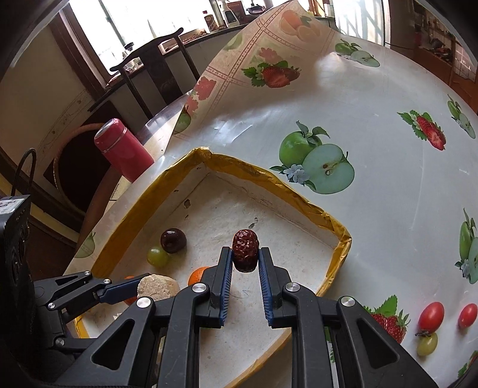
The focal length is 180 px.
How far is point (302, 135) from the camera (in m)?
0.200
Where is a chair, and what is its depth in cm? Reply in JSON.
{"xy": [155, 69], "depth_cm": 71.9}
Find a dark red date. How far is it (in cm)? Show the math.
Location: (246, 250)
Endpoints: (243, 272), (247, 229)
Apparent size = sqrt((247 - 243)^2 + (272 - 229)^2) = 43 px
True size ≈ 3.1 cm
Distance from the camera = focal length * true size / apparent size = 180 * 3.1 / 43 = 13.0 cm
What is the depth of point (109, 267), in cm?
17.3
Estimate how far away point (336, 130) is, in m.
0.184
